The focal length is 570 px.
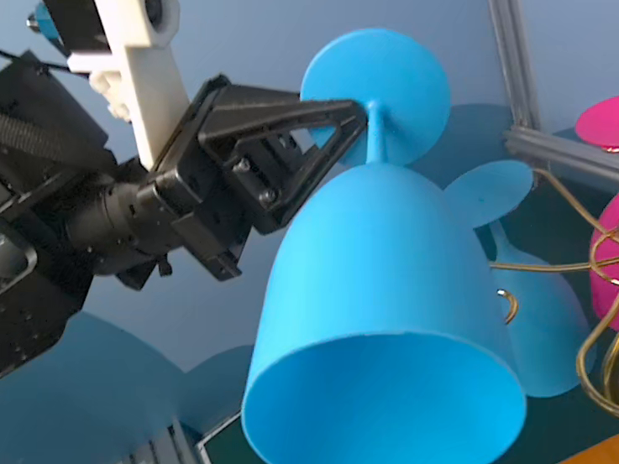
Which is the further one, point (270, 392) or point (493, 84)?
point (493, 84)

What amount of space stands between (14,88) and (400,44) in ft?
0.64

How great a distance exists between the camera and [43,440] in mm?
810

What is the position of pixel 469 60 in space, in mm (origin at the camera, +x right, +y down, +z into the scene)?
(260, -256, 882)

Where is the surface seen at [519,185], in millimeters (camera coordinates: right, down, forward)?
(147, -30, 376)

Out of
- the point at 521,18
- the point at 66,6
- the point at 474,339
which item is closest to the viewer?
the point at 474,339

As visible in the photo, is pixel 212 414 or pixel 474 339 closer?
pixel 474 339

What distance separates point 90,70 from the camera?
291mm

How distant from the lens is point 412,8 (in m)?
0.82

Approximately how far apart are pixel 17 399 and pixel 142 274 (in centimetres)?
51.6

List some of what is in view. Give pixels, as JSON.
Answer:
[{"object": "blue wine glass", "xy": [384, 320]}]

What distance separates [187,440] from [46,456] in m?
0.18

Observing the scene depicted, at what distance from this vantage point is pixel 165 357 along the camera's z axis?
840 mm

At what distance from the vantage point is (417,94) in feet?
0.91

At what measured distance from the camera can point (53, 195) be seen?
1.110 ft

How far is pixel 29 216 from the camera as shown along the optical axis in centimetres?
34.2

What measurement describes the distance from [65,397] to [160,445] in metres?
0.14

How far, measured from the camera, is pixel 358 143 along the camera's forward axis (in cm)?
28.8
